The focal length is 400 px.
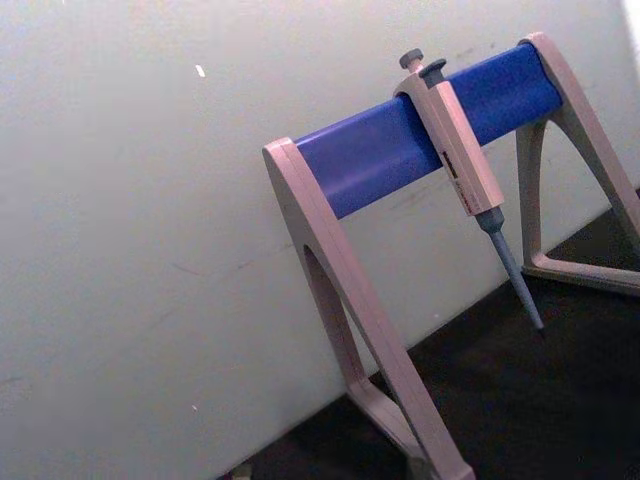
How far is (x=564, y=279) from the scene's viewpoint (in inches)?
19.46

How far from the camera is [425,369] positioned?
469 mm

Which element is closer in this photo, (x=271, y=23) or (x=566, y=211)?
(x=271, y=23)

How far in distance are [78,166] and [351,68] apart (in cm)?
32.4

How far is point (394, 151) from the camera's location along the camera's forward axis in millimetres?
322

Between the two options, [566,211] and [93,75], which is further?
[566,211]

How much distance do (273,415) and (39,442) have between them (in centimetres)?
24.4

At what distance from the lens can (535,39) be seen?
35.5cm

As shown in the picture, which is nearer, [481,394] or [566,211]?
[481,394]

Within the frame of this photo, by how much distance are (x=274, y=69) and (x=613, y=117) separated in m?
0.594

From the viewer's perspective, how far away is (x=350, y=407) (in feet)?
1.561

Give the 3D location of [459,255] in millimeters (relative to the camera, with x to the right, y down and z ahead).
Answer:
(196, 30, 559)

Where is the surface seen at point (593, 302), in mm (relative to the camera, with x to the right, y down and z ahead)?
(312, 79, 447)

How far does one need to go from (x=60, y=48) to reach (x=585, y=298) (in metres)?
0.620

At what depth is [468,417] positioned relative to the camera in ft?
1.240

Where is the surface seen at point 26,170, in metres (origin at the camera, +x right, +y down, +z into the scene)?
(-0.281, -0.061, 0.371)

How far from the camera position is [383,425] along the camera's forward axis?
15.99 inches

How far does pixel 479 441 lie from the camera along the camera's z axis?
0.349 metres

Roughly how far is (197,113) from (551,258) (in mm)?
515

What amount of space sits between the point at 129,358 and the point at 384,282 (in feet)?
1.032

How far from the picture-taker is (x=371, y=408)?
16.96 inches
